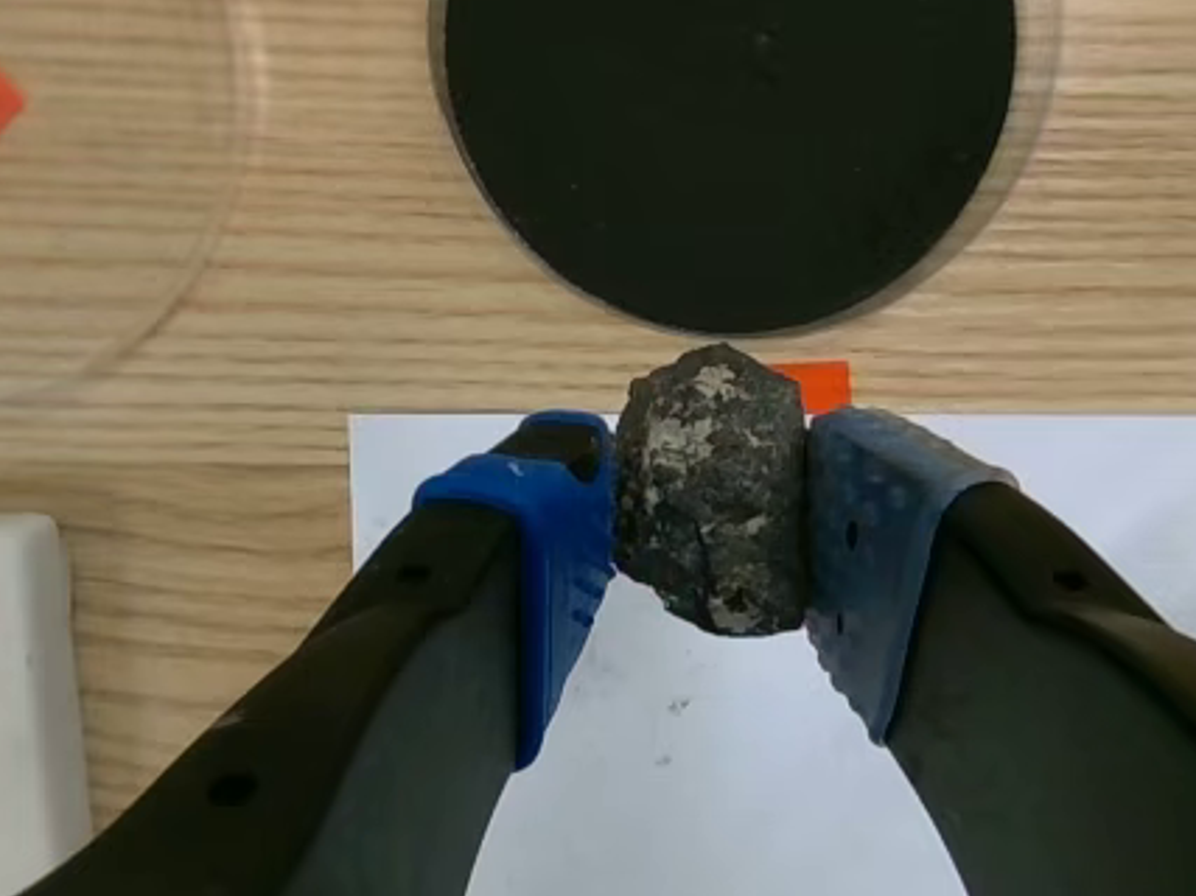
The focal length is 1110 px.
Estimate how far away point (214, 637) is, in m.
0.17
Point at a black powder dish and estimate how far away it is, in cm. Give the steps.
Pixel: (735, 43)
Opposite edges: (440, 81), (1015, 31)
Apparent size = √((1015 − 440)² + (81 − 31)²) = 577 px
Real size ≈ 8.5 cm
Distance = focal length × real size / apparent size = 1110 × 8.5 / 577 = 16.4 cm
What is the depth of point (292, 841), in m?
0.07
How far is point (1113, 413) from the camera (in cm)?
17.2
